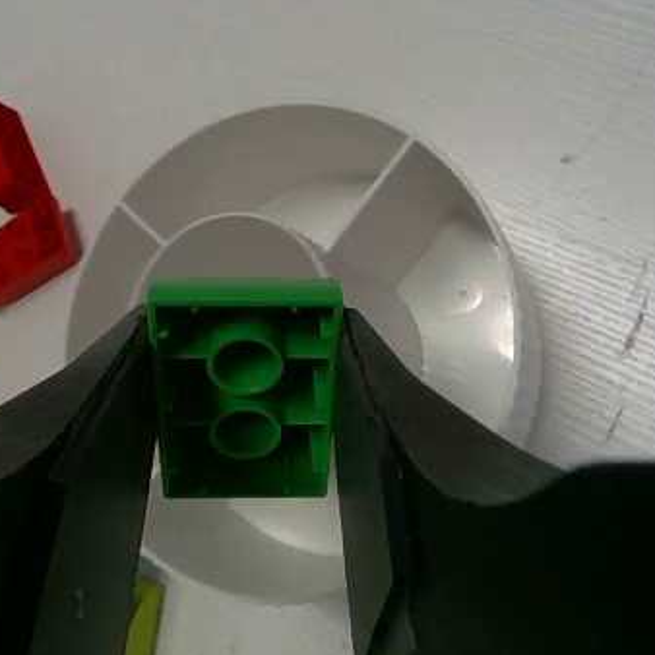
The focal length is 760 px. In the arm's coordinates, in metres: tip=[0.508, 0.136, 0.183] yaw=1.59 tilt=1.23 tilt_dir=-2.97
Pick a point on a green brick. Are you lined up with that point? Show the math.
Green brick: pixel (245, 347)
Where the gripper would land if lowered straight down: (249, 326)
Gap right in the picture ≈ 0.003 m
Gap up in the picture ≈ -0.005 m
Picture right, in the arm's axes = (cos(yaw), sin(yaw)) = (cos(1.59), sin(1.59)) = (-0.019, 1.000)
Picture up, in the arm's axes = (-sin(yaw), cos(yaw)) = (-1.000, -0.019)
Move = gap right * picture right + gap up * picture up = 0.003 * (-0.019, 1.000) + (-0.005) * (-1.000, -0.019) = (0.005, 0.003) m
Target = tip + move = (0.508, 0.136) + (0.005, 0.003) = (0.513, 0.139) m
Length of the move = sqrt(0.005^2 + 0.003^2) = 0.006 m
Lined up (within 0.02 m)? 0.006 < 0.02, so yes
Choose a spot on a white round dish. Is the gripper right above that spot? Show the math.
White round dish: pixel (378, 216)
Where the gripper would land if lowered straight down: (249, 326)
Gap right in the picture ≈ 0.003 m
Gap up in the picture ≈ 0.051 m
Picture right, in the arm's axes = (cos(yaw), sin(yaw)) = (cos(1.59), sin(1.59)) = (-0.019, 1.000)
Picture up, in the arm's axes = (-sin(yaw), cos(yaw)) = (-1.000, -0.019)
Move = gap right * picture right + gap up * picture up = 0.003 * (-0.019, 1.000) + 0.051 * (-1.000, -0.019) = (-0.051, 0.002) m
Target = tip + move = (0.508, 0.136) + (-0.051, 0.002) = (0.457, 0.138) m
Length of the move = sqrt((-0.051)^2 + 0.002^2) = 0.051 m
Lined up (within 0.02 m)? 0.051 >= 0.02, so no
